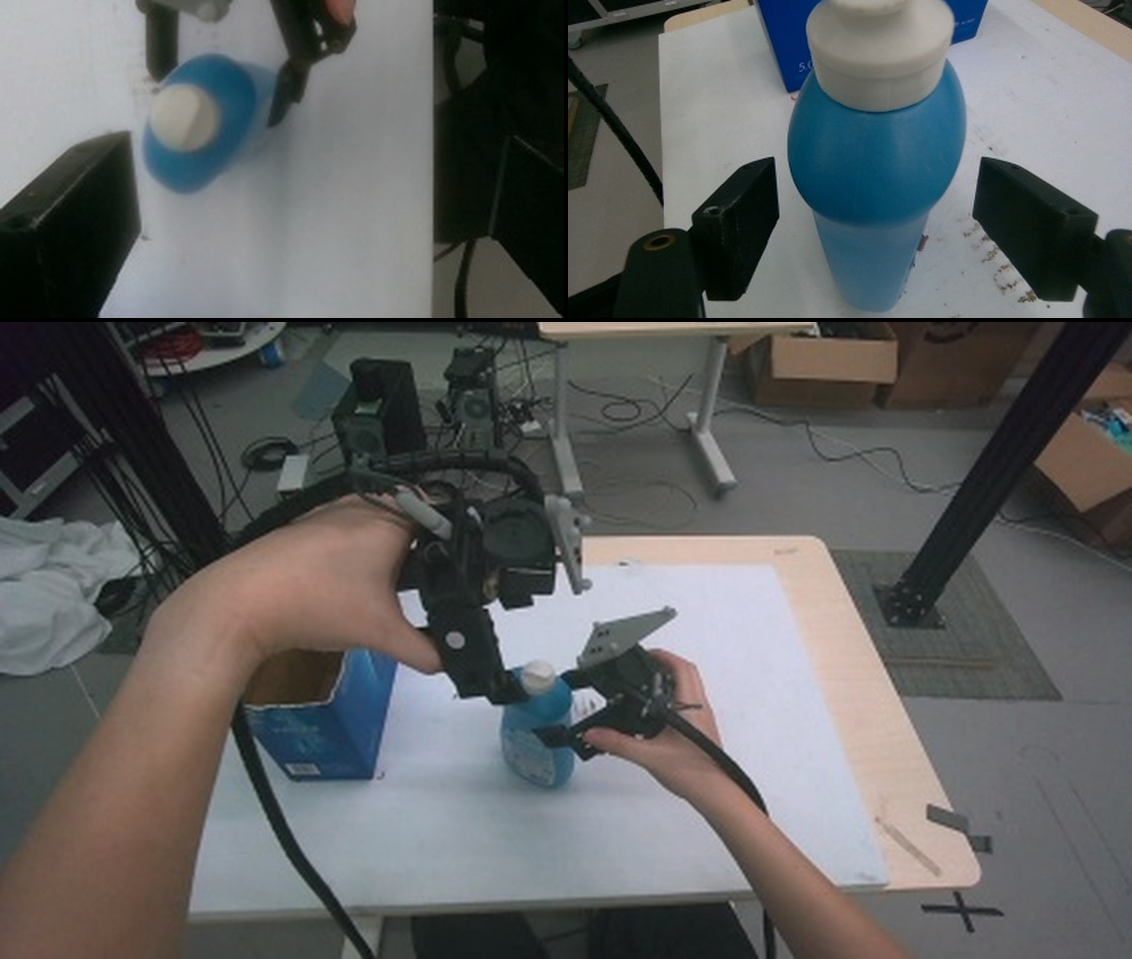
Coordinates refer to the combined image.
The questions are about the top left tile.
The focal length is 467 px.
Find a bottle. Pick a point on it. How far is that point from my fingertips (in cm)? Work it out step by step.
Where the fingertips would meet: pixel (308, 175), depth ≈ 11.4 cm
Bottle: pixel (204, 123), depth ≈ 22.1 cm
Ahead = object depth - fingertip depth = 22.1 - 11.4 = 10.7 cm
Right of the fingertips ≈ -4.0 cm
Down from the fingertips ≈ -1.7 cm
Straight-line distance = √(ahead² + right² + down²) = √(10.7² + (-4.0)² + (-1.7)²) = 11.5 cm
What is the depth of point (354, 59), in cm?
39.4
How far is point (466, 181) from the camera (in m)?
0.507
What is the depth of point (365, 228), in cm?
40.5
